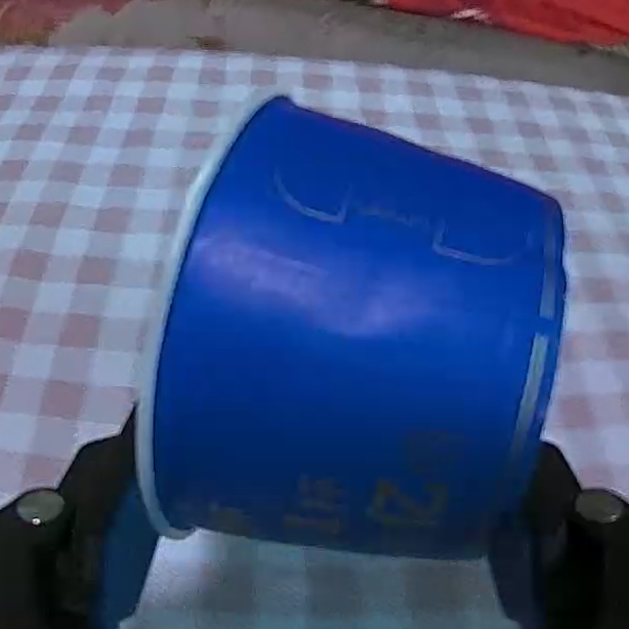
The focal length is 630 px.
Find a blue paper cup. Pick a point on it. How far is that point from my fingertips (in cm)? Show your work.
Where the fingertips would meet: pixel (313, 390), depth ≈ 13.1 cm
Blue paper cup: pixel (352, 352), depth ≈ 8.0 cm
Ahead = object depth - fingertip depth = 8.0 - 13.1 = -5.1 cm
Right of the fingertips ≈ 0.5 cm
Down from the fingertips ≈ -1.8 cm
Total distance = √(ahead² + right² + down²) = √((-5.1)² + 0.5² + (-1.8)²) = 5.4 cm
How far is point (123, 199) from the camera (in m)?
0.261
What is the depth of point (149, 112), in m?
0.310
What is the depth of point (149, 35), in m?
0.377
